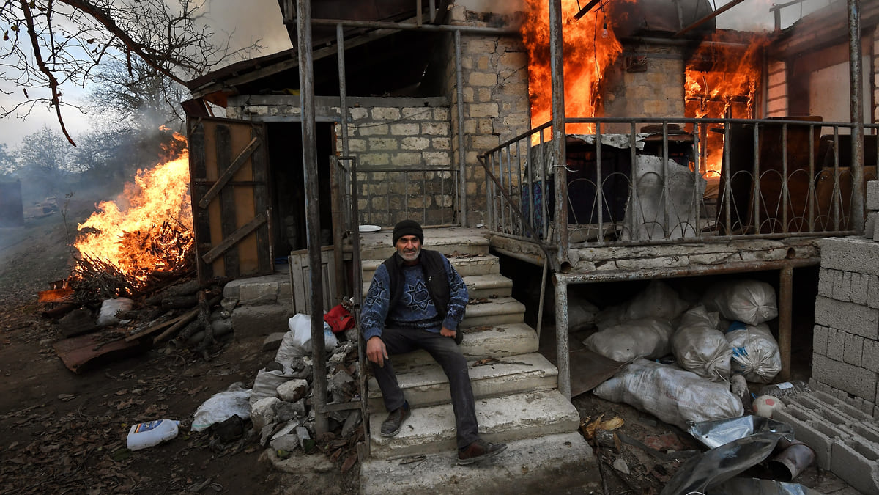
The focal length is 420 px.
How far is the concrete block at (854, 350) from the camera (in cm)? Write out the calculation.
Edges: (854, 335), (851, 364)
Actual size ~ 28.1 cm
Size in pixels = sqrt((854 - 851)**2 + (364 - 335)**2) = 29 px
Depth = focal length * actual size / size in pixels = 420 * 28.1 / 29 = 407.0 cm
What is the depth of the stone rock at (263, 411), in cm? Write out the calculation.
Edges: (259, 399), (259, 431)
Actual size ~ 31.2 cm
Size in pixels = 431 - 399 = 32 px
Depth = focal length * actual size / size in pixels = 420 * 31.2 / 32 = 409.5 cm
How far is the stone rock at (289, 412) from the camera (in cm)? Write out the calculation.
Edges: (276, 411), (305, 411)
Actual size ~ 28.9 cm
Size in pixels = 305 - 276 = 29 px
Depth = focal length * actual size / size in pixels = 420 * 28.9 / 29 = 418.6 cm
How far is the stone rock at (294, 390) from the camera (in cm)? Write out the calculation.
Edges: (276, 389), (307, 389)
Actual size ~ 34.1 cm
Size in pixels = 307 - 276 = 31 px
Depth = focal length * actual size / size in pixels = 420 * 34.1 / 31 = 462.0 cm
